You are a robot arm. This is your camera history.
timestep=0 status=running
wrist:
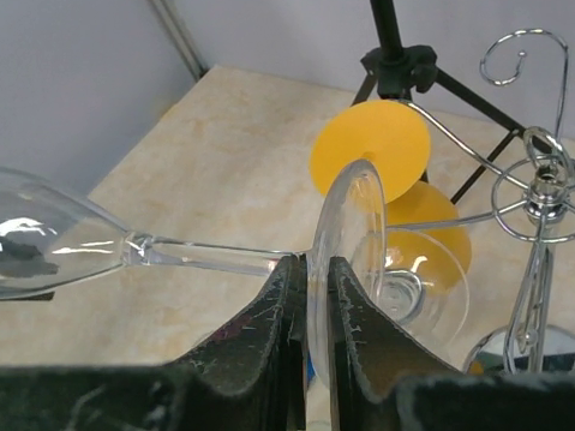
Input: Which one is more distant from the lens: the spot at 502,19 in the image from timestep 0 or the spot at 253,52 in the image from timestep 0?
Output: spot at 253,52 in the image from timestep 0
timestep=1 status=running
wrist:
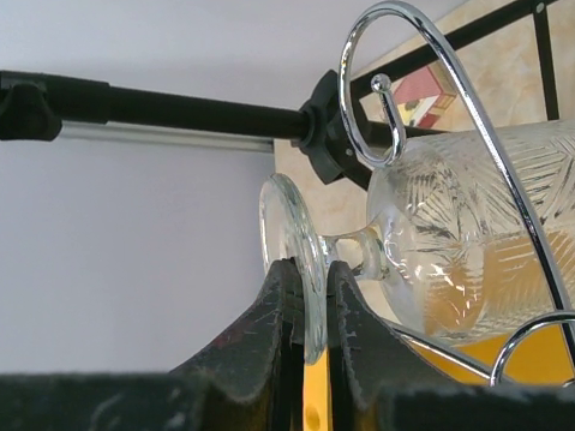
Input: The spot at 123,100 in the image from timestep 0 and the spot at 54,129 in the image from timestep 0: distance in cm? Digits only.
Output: 14.1
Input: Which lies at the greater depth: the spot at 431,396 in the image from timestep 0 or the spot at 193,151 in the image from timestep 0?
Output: spot at 193,151 in the image from timestep 0
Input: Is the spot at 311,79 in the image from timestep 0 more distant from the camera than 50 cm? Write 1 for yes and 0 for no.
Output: 1
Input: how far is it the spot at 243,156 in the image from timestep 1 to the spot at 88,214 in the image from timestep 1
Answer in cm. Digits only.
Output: 30.2
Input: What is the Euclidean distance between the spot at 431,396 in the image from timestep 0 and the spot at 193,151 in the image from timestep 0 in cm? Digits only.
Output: 90.1
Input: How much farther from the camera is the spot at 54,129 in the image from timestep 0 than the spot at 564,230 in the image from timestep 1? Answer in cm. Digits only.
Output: 77.5
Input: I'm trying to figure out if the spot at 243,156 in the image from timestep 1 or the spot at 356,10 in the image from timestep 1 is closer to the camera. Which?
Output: spot at 356,10 in the image from timestep 1
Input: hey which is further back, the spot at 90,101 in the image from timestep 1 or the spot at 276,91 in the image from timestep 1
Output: spot at 276,91 in the image from timestep 1
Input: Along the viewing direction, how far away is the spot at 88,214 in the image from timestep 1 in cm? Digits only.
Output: 87.5
